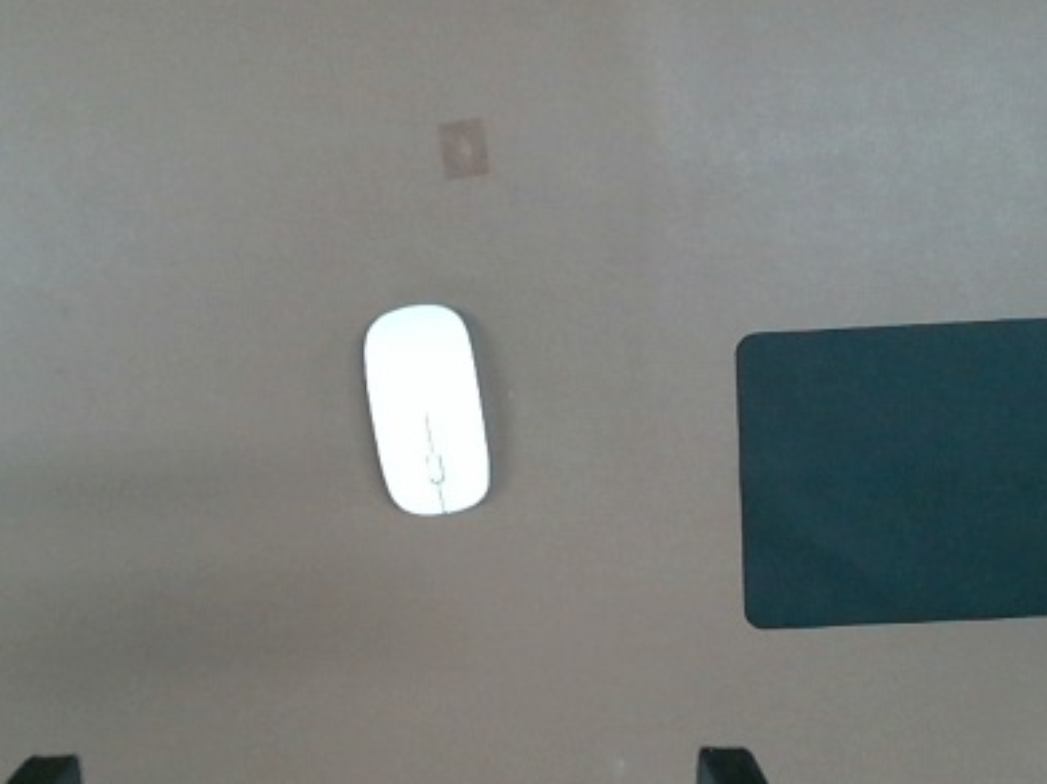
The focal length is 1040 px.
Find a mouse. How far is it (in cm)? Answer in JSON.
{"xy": [419, 359], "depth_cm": 54.4}
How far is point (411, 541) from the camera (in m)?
0.570
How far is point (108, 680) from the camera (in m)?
0.582
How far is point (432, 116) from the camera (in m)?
0.549
